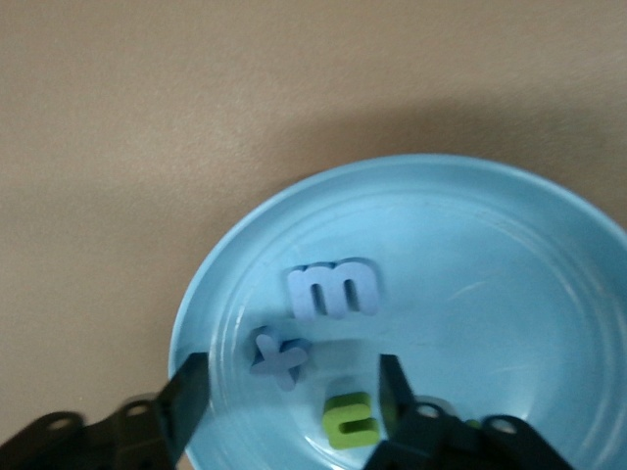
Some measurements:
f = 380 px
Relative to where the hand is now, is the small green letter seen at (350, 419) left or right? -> Right
